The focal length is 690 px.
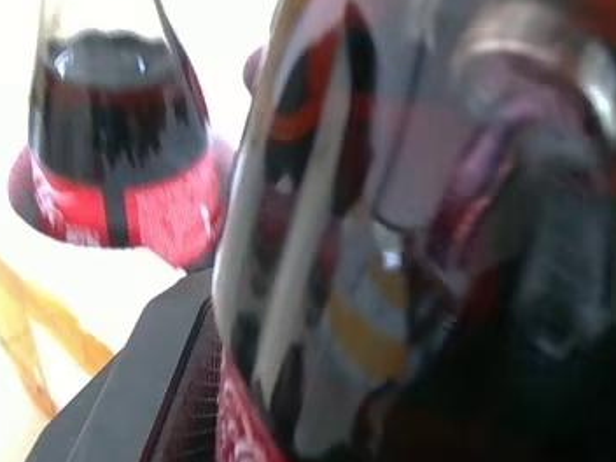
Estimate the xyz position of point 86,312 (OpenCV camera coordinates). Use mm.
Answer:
(-52, 20, 172)

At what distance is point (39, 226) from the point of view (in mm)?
194

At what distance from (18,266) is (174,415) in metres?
0.132

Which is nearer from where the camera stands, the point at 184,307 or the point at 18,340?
the point at 184,307

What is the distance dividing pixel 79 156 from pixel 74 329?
0.045 meters

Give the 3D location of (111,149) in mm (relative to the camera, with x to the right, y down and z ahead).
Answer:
(-51, -21, 186)

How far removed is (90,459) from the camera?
0.063m

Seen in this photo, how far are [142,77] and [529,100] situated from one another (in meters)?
0.146

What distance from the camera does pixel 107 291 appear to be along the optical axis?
0.178 meters

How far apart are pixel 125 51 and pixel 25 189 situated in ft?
0.163

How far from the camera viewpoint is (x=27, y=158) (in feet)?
0.658

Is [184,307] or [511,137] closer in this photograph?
[511,137]

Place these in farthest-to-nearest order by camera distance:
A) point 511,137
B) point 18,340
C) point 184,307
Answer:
1. point 18,340
2. point 184,307
3. point 511,137

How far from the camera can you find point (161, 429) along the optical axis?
0.213ft

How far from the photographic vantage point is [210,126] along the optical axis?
209 mm

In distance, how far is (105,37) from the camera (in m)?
0.175

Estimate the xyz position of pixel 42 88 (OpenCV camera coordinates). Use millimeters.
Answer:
(-67, -36, 182)

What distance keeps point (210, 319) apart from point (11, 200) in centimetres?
14.0

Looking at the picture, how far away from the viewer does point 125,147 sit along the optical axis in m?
0.187

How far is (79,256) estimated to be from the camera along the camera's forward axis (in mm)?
186

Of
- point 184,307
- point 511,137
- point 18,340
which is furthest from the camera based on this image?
point 18,340

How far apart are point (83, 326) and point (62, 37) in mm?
70
